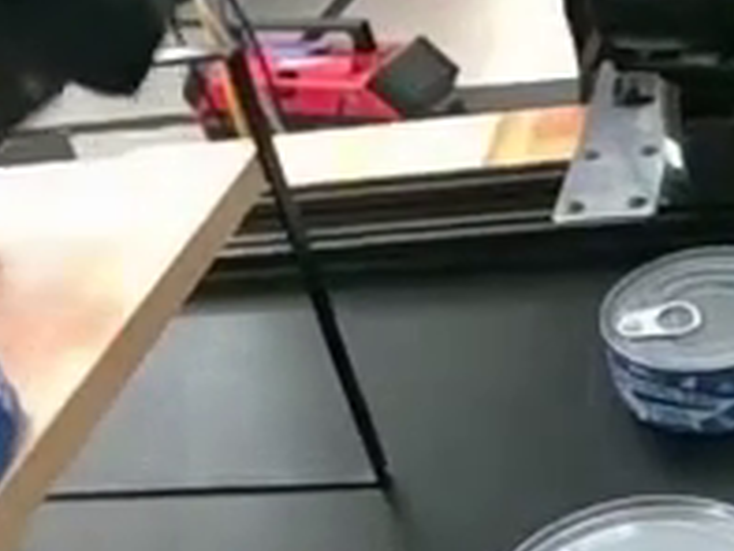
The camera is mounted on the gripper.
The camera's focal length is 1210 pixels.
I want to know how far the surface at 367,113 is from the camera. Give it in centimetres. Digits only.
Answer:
208.1
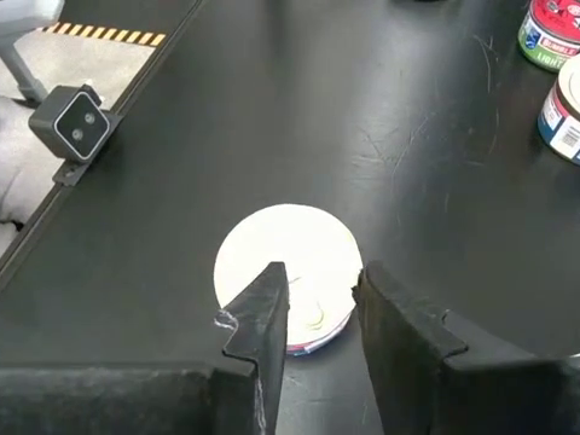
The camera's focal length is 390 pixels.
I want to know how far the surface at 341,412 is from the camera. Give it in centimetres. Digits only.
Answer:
23.0
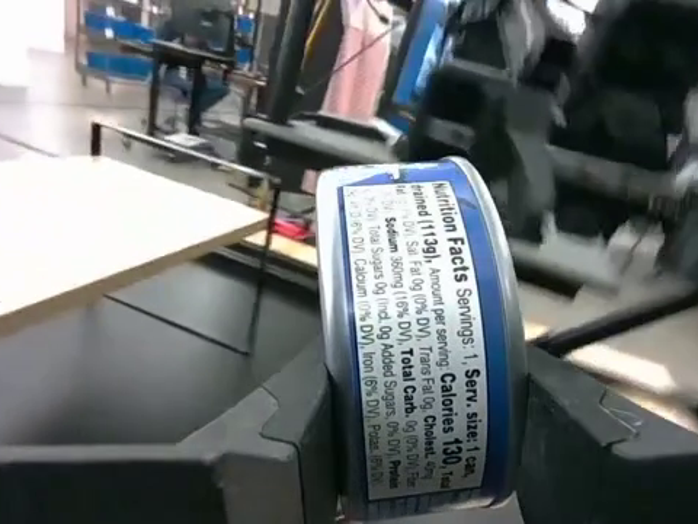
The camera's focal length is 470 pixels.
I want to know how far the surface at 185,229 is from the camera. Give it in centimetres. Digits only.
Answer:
35.3
